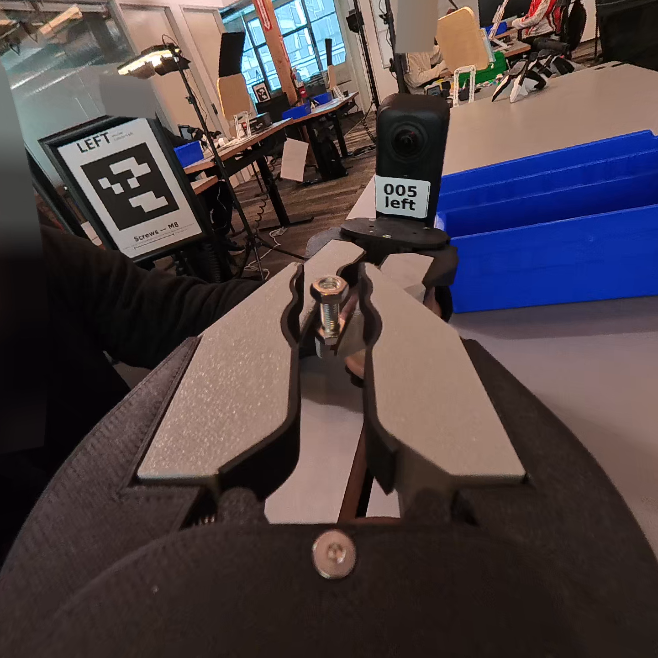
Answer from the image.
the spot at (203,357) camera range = 0.09 meters
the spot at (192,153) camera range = 2.20 meters
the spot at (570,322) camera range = 0.36 meters
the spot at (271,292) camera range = 0.11 meters
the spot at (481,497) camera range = 0.06 meters
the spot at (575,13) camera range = 3.56 meters
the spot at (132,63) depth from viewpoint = 1.67 meters
